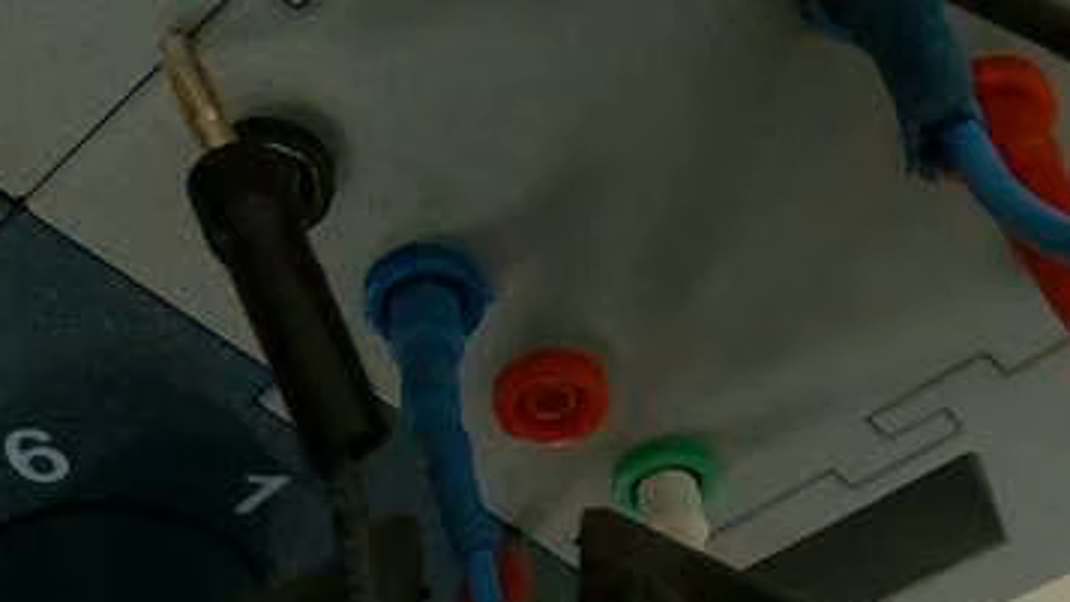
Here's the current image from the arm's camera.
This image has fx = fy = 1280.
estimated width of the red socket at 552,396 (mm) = 14
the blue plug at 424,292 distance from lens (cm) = 14
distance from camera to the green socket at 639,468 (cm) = 16
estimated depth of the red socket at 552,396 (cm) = 15
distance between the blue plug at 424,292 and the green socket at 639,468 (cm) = 4
